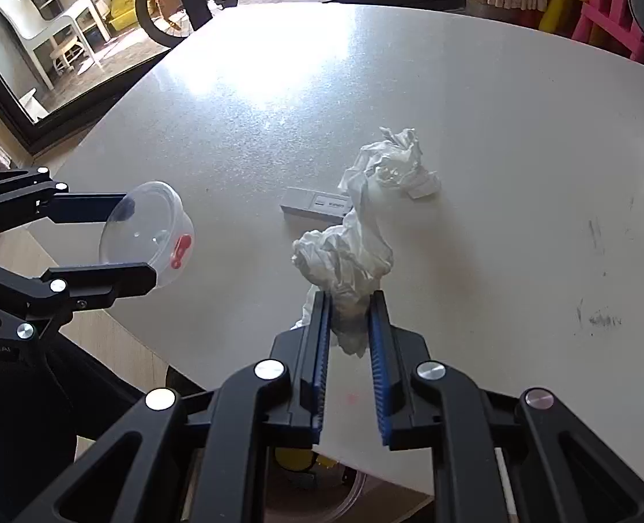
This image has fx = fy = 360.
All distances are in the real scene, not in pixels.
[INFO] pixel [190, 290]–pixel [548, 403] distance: 255 mm
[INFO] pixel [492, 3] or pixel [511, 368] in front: pixel [511, 368]
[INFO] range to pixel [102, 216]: 183 mm
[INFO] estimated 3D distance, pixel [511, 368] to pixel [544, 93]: 287 mm
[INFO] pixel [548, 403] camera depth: 64 mm
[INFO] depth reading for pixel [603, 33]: 706 mm
